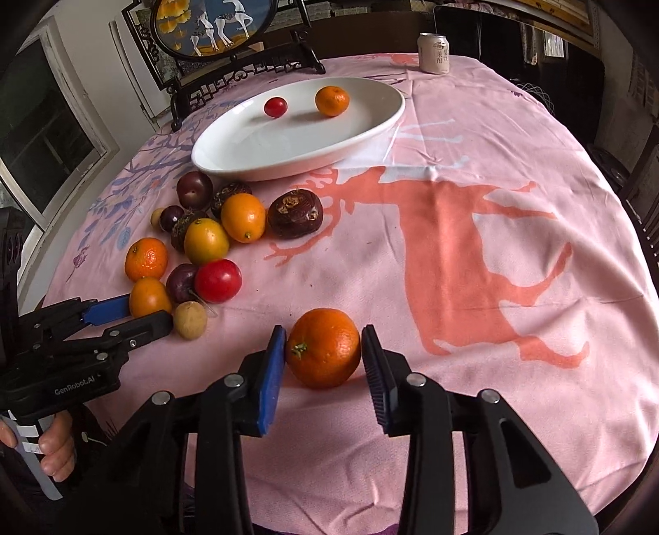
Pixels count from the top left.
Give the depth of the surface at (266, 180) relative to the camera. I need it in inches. Its depth is about 8.2 in.
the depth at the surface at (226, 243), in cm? Close to 17.7 cm.
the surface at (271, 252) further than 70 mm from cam yep
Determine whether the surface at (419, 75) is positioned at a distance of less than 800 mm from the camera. yep
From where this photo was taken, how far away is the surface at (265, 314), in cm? 15.3 cm or so.
